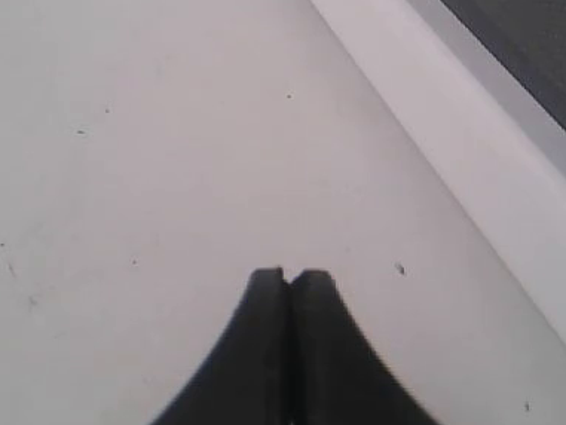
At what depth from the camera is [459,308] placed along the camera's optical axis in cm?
24.5

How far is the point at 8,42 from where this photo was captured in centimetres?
34.5

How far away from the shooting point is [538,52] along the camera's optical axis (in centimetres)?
21.3

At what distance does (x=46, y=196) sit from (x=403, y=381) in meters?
0.15

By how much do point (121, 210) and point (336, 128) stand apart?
0.305 feet

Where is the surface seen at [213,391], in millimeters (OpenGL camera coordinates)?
(-8, -19, -83)

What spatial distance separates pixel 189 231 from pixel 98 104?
8.4 cm

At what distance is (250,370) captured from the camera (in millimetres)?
87

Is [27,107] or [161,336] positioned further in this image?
[27,107]

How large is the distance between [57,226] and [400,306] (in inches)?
5.02

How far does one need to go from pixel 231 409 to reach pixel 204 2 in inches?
12.22

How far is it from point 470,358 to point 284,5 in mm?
201

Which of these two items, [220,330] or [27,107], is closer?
[220,330]

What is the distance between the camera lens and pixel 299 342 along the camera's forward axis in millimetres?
94

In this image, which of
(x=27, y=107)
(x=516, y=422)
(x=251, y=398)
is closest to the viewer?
(x=251, y=398)

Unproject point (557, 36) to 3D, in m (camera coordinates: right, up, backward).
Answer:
(0.077, 0.049, -0.203)

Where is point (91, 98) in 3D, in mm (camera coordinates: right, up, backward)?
(-84, 50, -318)

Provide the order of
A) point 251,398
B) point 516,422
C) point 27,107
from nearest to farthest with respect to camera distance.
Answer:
1. point 251,398
2. point 516,422
3. point 27,107

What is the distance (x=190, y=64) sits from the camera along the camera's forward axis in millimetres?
331

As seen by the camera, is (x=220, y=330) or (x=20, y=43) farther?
(x=20, y=43)

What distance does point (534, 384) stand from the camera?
0.747 feet

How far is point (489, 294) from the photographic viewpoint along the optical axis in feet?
0.81

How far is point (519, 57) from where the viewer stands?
0.728 feet
